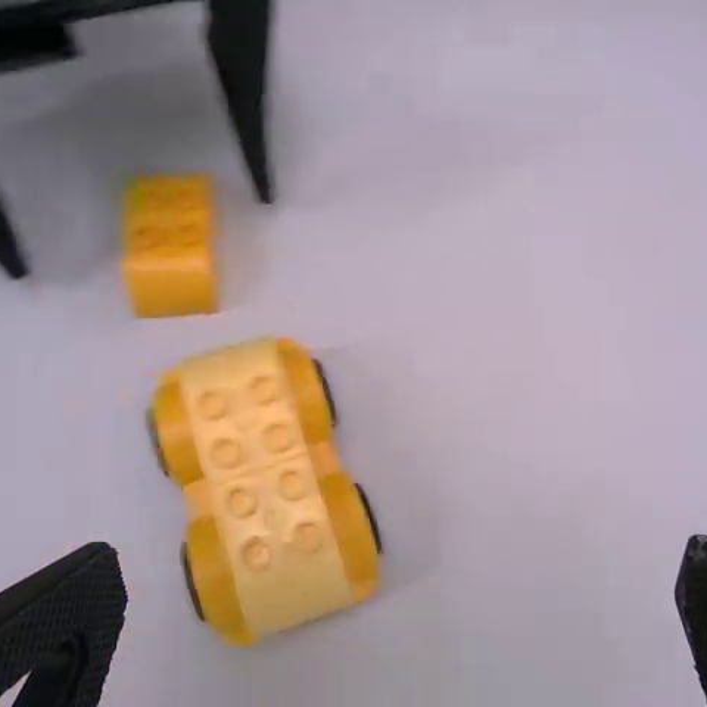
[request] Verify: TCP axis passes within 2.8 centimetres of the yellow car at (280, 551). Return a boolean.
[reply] false
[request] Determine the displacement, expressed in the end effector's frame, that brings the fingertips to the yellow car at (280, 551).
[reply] left 3.4 centimetres, then down 5.1 centimetres, then forward 5.7 centimetres
